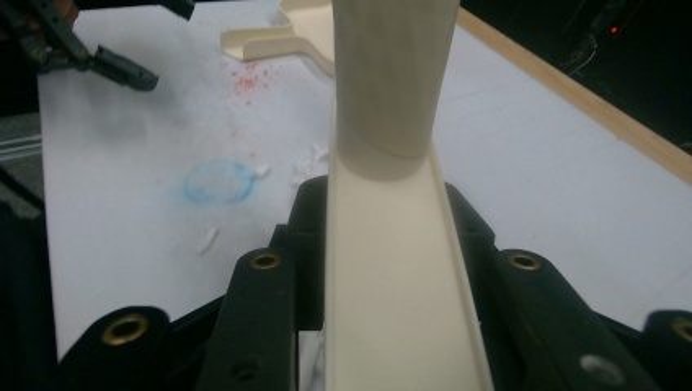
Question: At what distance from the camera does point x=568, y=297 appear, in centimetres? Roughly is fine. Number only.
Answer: 6

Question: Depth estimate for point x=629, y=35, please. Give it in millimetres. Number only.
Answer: 1560

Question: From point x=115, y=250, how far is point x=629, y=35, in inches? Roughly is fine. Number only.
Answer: 82

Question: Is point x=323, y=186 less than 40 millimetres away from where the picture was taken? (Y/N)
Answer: N

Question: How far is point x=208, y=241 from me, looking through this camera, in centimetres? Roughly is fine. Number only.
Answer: 23

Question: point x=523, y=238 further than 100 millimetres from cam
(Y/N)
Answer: Y

